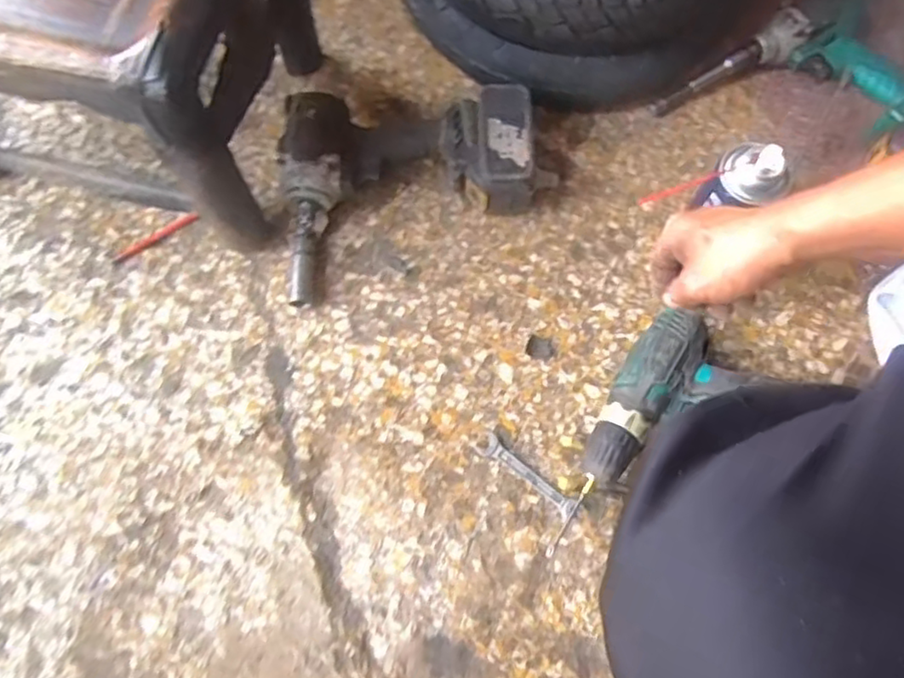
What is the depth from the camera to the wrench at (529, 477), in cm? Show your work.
Edge pixels: (487, 442), (571, 511)
Real size across the view ≈ 10.0 cm
Size in the image = sqrt((571 - 487)^2 + (511 - 442)^2) = 109 px
Focal length ≈ 650 px
Distance = focal length * real size / size in the image = 650 * 10.0 / 109 = 59.6 cm
